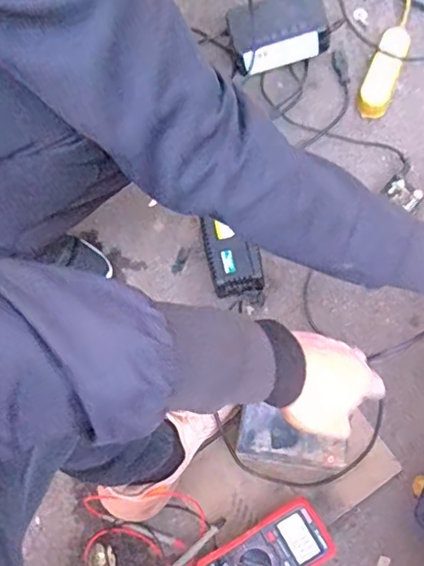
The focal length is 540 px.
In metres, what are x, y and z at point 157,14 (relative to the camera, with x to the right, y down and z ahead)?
(-0.034, -0.175, 0.402)

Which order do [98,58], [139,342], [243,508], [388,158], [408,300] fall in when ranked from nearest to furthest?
[139,342] < [98,58] < [243,508] < [408,300] < [388,158]

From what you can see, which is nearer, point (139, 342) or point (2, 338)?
point (2, 338)

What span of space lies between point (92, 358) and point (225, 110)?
0.228m

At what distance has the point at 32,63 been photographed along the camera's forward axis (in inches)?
15.87

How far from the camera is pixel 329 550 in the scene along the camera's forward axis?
679 mm

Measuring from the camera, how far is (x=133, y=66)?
0.405 m

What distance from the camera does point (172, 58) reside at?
0.413 meters

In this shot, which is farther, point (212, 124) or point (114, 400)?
point (212, 124)

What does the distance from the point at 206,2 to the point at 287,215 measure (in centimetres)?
80.9

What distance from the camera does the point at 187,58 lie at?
0.418 meters

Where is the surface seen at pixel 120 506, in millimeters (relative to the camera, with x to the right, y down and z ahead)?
(-132, 320, 753)

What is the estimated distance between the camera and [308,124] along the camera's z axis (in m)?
0.977

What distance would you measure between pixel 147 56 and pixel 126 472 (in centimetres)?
41.9

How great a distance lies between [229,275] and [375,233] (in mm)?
385

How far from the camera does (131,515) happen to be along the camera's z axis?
75.1cm

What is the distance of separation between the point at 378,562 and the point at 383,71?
828 millimetres

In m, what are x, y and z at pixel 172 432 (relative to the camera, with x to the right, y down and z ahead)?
(-0.051, 0.191, 0.678)

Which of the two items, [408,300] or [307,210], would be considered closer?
[307,210]

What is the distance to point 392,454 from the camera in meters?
0.764

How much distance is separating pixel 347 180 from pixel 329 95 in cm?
59.4

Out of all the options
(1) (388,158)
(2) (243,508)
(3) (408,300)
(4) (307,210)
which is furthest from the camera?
(1) (388,158)

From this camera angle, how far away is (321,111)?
0.990 meters
